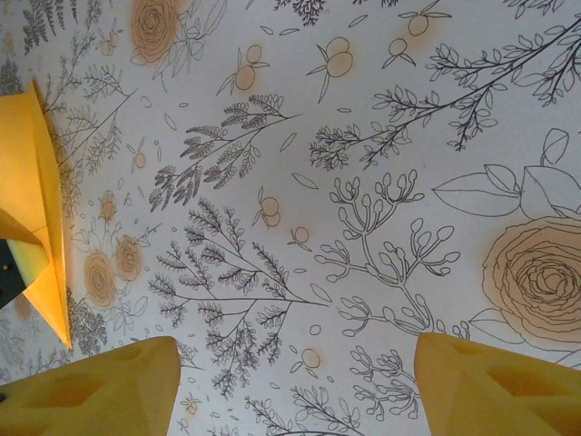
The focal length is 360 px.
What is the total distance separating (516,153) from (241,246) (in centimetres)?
11.8

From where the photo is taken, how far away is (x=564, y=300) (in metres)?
0.104

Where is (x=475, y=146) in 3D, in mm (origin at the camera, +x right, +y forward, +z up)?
(59, 114, 23)

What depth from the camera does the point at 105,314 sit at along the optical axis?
248 millimetres

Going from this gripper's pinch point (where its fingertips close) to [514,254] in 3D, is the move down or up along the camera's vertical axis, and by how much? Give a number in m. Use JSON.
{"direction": "up", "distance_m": 0.024}

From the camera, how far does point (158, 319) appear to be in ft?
0.703

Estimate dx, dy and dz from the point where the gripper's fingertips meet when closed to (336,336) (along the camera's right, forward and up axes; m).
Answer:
(0.017, 0.055, -0.014)

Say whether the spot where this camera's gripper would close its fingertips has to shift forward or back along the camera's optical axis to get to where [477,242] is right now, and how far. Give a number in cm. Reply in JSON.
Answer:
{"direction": "forward", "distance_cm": 2.3}

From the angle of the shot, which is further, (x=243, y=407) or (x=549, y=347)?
(x=243, y=407)

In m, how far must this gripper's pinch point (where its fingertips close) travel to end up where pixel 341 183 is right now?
0.071

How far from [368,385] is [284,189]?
8.8 cm

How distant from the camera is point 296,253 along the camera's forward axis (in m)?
0.155

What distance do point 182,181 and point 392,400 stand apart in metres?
0.144

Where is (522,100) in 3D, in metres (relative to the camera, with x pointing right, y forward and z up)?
(0.069, 0.106, 0.035)

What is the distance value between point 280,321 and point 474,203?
0.315 feet

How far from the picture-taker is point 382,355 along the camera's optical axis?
13.7 cm

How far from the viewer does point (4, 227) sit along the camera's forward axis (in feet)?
0.801

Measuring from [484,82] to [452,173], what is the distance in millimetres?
30

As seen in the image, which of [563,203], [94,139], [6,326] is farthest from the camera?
[6,326]

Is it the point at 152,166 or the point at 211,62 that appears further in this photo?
the point at 152,166

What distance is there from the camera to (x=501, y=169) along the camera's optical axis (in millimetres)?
110

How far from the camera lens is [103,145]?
23.1cm

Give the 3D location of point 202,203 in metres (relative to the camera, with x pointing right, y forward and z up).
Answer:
(-0.047, 0.185, 0.008)

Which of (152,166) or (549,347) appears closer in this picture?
(549,347)

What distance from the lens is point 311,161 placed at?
14.7 cm

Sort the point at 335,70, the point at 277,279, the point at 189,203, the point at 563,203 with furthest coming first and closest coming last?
the point at 189,203
the point at 277,279
the point at 335,70
the point at 563,203

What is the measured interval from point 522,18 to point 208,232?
15.3cm
